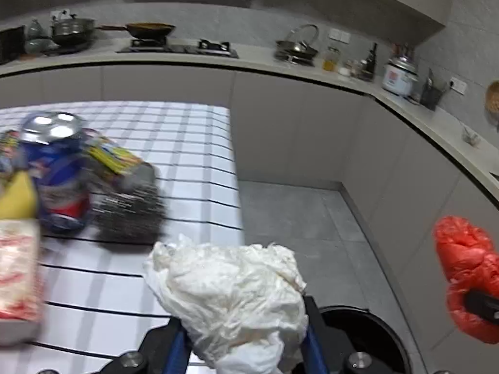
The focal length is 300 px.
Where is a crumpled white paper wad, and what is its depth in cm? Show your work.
Pixel: (234, 291)
Opposite edges: (193, 348), (303, 300)
Apparent span = sqrt((303 - 193)^2 + (348 - 300)^2) = 120 px
Real span: about 4.1 cm
Distance from the camera = focal length * real span / apparent span = 300 * 4.1 / 120 = 10.2 cm
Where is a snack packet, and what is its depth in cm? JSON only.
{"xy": [11, 272], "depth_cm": 18.0}
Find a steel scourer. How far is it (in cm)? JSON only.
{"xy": [129, 209], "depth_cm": 24.3}
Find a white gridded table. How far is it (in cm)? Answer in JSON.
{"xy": [137, 287], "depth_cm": 23.0}
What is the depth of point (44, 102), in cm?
142.7
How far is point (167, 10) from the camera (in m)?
1.608
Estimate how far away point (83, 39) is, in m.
1.459
